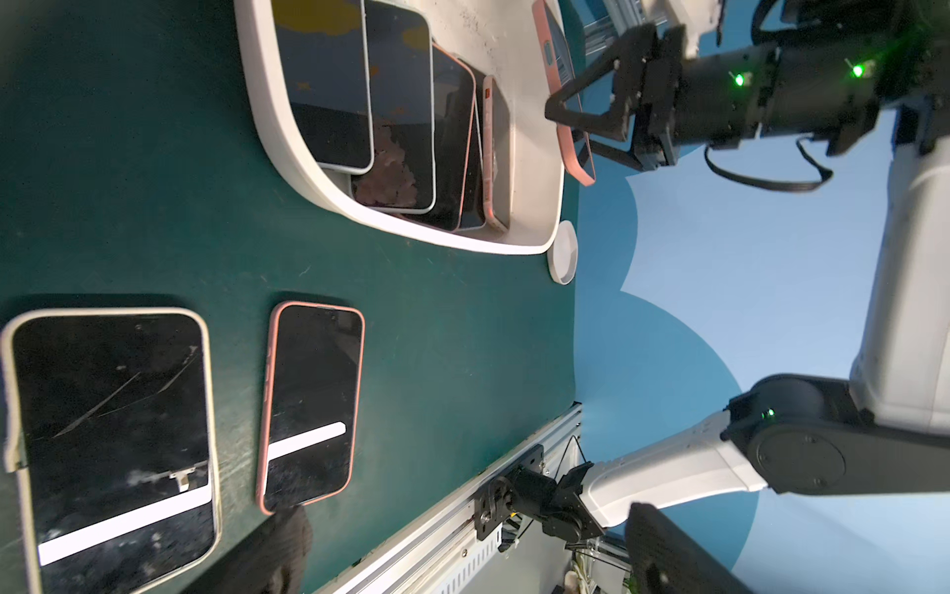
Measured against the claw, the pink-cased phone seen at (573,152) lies right.
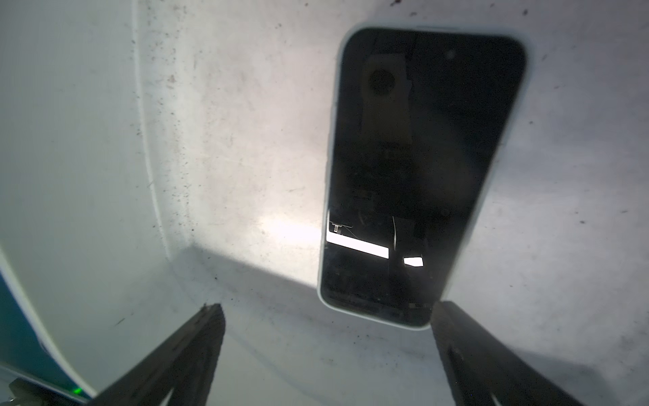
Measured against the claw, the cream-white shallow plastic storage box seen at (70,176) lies left.
